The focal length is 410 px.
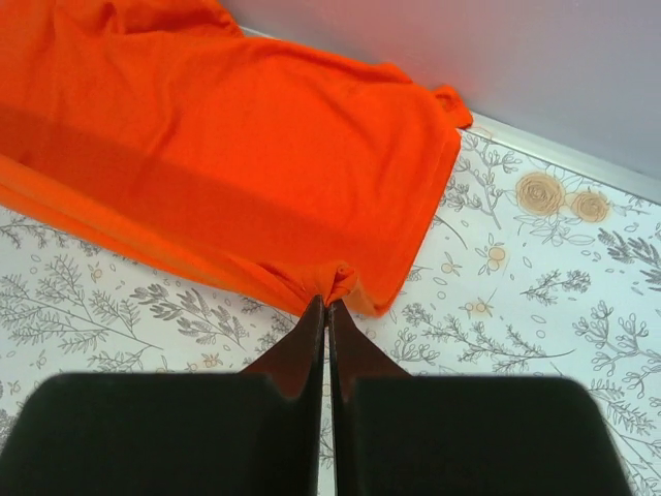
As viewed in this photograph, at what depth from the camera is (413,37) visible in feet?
1.103

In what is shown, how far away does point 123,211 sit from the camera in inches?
13.93

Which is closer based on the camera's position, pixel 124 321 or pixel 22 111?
pixel 124 321

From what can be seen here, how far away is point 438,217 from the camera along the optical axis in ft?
1.118

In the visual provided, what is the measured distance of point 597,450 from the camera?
3.0 cm

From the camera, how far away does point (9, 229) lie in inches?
14.70

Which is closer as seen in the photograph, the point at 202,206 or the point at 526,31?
the point at 526,31

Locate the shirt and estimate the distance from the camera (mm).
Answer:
(207, 155), 364 mm

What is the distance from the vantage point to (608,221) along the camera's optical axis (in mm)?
327

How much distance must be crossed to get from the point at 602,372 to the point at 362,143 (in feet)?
0.855

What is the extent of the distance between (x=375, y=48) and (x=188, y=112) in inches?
7.15

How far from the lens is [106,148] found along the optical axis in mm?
370

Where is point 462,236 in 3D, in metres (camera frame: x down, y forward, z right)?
(-0.014, 0.335, 0.108)

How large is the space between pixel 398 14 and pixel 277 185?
169 millimetres

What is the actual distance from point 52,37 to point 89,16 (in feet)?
0.145

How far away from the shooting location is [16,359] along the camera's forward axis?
33.8 centimetres

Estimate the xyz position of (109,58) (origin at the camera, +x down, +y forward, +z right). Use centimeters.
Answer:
(-19.0, 39.3, -21.7)

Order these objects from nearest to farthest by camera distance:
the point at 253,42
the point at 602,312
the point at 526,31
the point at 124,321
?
the point at 526,31, the point at 602,312, the point at 124,321, the point at 253,42
